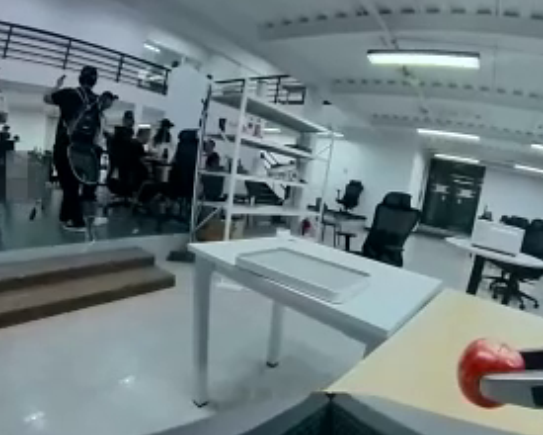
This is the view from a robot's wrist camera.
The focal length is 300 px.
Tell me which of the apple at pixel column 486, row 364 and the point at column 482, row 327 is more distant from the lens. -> the point at column 482, row 327
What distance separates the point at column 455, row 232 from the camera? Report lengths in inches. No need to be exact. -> approx. 195 inches
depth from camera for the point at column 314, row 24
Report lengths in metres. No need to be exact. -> approx. 3.02 metres
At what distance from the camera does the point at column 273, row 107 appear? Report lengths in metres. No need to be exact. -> approx. 3.31 metres
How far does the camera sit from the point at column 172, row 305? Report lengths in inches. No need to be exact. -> approx. 87 inches
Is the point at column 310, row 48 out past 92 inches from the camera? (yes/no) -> yes
